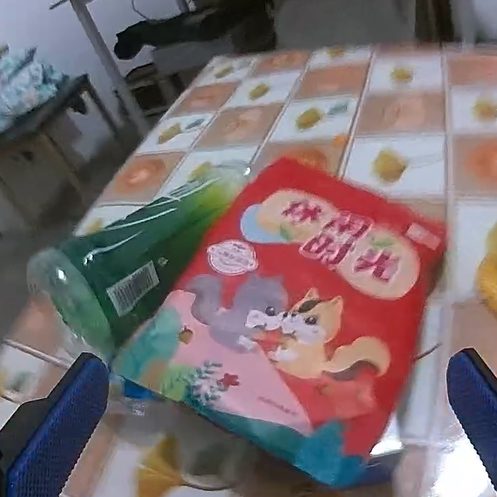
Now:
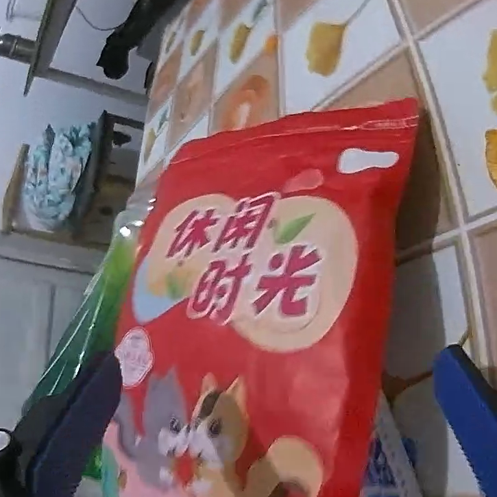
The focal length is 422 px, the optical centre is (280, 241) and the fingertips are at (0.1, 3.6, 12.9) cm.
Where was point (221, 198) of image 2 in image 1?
[328, 204]
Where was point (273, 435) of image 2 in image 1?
[358, 334]
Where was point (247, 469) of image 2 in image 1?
[335, 349]
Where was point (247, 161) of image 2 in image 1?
[349, 195]
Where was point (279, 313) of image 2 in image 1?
[371, 277]
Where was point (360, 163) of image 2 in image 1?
[420, 235]
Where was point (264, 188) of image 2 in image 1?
[363, 214]
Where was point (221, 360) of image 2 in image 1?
[324, 285]
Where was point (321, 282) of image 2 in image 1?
[398, 275]
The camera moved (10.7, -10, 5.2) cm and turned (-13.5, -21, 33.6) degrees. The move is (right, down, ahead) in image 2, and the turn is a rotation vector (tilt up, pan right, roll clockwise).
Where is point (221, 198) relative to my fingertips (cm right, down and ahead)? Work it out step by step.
In image 1: (328, 204)
Lens distortion: small
Without the rotation = (328, 204) rotated by (13.5, 21, -33.6) degrees = (431, 21)
Disparity in x = 431 - 221 = 210 px
Pixels from centre = 431 - 280 = 151 px
Depth = (focal length * move right - pixels from centre * move ahead) / disparity = (422 * 10.7 - 151 * 5.2) / 210 = (4515.4 - 785.2) / 210 = 3730.2 / 210 = 17.8 cm
Right of the camera = (x - centre x) * depth / focal length = (221 - 280) * 17.8 / 422 = -2.5 cm
Down from the camera = (y - centre y) * depth / focal length = (198 - 241) * 17.8 / 422 = -1.8 cm
Offset = (right, down, depth) - fingertips = (-2.5, -1.8, 17.8) - (0.1, 3.6, 12.9) = (-2.6, -5.4, 4.9) cm
If I closed now, would that point be between the fingertips? no
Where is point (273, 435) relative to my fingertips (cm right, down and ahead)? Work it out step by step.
In image 1: (358, 334)
Lens distortion: significant, but it mostly cancels in the depth
Without the rotation = (358, 334) rotated by (13.5, 21, -33.6) degrees = (544, 128)
Disparity in y = 128 - 435 = -307 px
Pixels from centre = 128 - 241 = -113 px
Depth = (focal length * move down - pixels from centre * move ahead) / disparity = (422 * (-10) - (-113) * 5.2) / (-307) = (-4220 - (-587.6)) / (-307) = -3632.4 / (-307) = 11.8 cm
Right of the camera ≈ -0.2 cm
Down from the camera ≈ 5.9 cm
Offset = (right, down, depth) - fingertips = (-0.2, 5.9, 11.8) - (0.1, 3.6, 12.9) = (-0.3, 2.3, -1.1) cm
If I closed now, would that point be between the fingertips? no
